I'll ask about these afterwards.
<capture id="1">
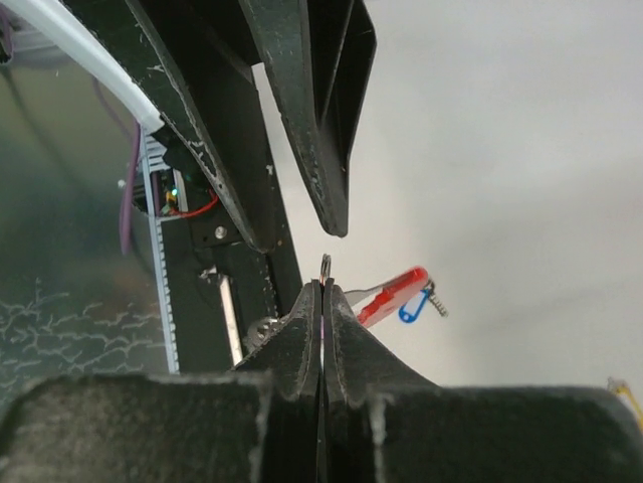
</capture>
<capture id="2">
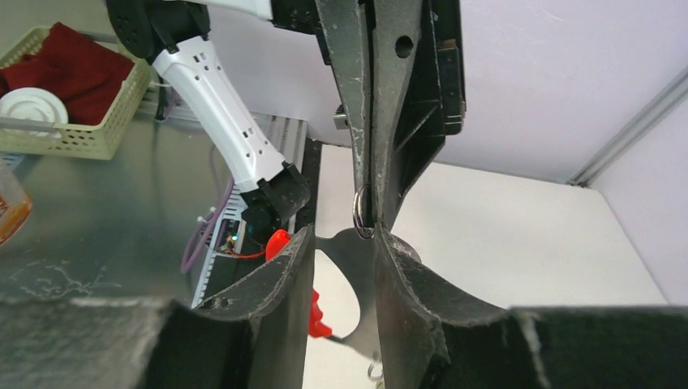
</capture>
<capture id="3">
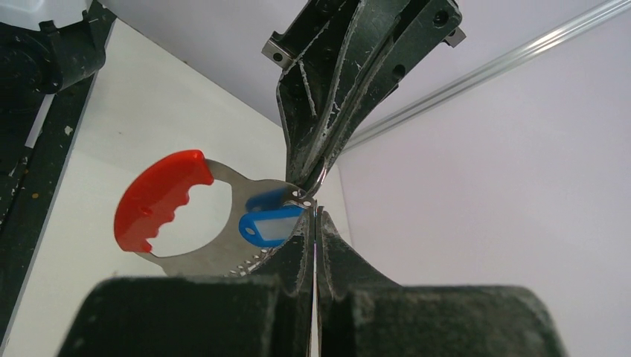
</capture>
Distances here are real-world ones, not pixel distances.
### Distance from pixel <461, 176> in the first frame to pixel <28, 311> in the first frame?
21.6 inches.

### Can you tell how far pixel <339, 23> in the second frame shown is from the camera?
6.1 inches.

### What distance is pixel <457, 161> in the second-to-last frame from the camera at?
35.0 inches.

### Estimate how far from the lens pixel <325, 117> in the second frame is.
31.2 inches.

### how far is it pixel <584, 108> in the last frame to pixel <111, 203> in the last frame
36.0 inches.

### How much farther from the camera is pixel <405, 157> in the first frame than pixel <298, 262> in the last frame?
19.4 inches.

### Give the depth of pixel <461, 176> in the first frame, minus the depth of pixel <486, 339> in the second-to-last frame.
20.9 inches.

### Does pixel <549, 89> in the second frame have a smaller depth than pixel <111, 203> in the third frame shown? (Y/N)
N.

